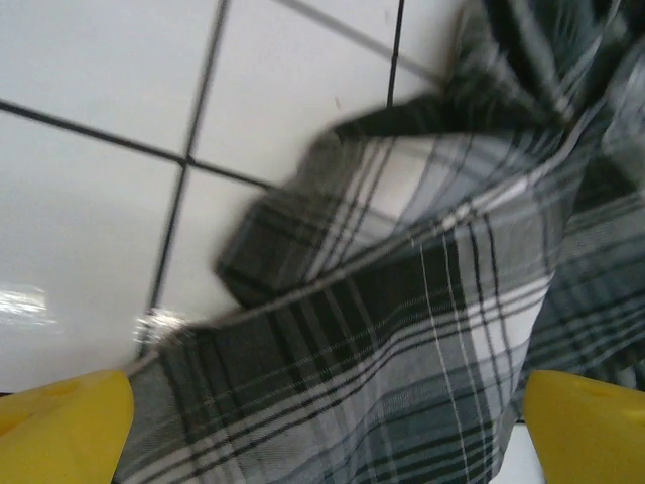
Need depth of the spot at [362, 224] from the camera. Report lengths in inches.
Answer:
It's roughly 6.7 in from the lens.
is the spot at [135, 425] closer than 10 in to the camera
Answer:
Yes
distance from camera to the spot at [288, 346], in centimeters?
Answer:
About 15.9 cm from the camera.
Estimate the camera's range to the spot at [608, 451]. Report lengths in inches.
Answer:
It's 2.7 in away.
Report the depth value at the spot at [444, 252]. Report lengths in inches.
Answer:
6.9 in.
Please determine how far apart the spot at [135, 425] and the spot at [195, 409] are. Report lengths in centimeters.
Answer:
roughly 2.2 cm
